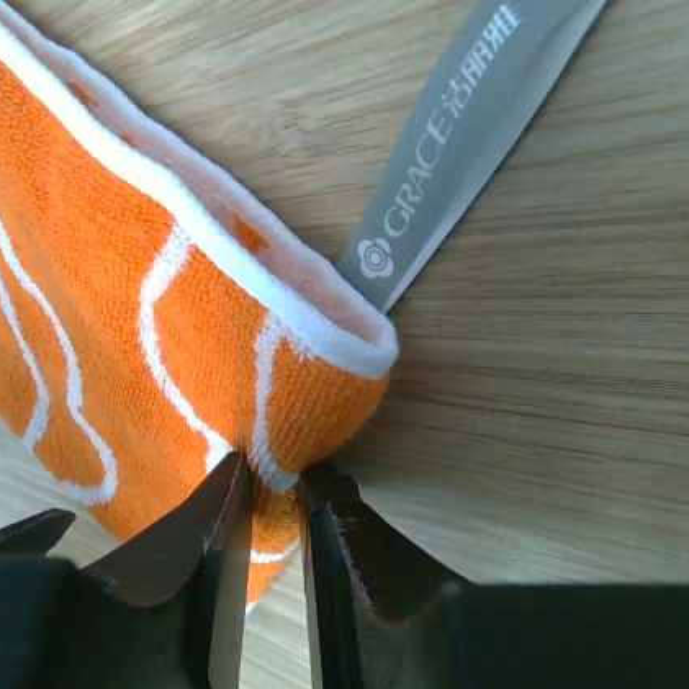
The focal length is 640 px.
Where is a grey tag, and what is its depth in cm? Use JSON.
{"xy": [511, 49], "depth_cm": 8.1}
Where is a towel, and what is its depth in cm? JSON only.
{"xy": [133, 311], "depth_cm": 14.4}
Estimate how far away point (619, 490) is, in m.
0.10
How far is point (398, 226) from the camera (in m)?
0.10
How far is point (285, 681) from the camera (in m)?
0.22
